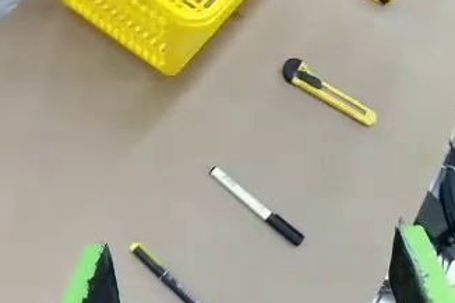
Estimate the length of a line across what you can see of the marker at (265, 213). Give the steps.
True size ≈ 13.6 cm
Opposite edges: (211, 169), (300, 241)
Apparent size = √((300 - 211)² + (241 - 169)²) = 114 px
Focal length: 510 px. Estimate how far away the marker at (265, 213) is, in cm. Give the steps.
Depth = focal length × true size / apparent size = 510 × 13.6 / 114 = 60.8 cm
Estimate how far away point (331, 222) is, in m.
0.596
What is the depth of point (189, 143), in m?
0.607
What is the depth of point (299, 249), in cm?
57.4
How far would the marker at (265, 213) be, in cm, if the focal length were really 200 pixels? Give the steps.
Depth = focal length × true size / apparent size = 200 × 13.6 / 114 = 23.9 cm
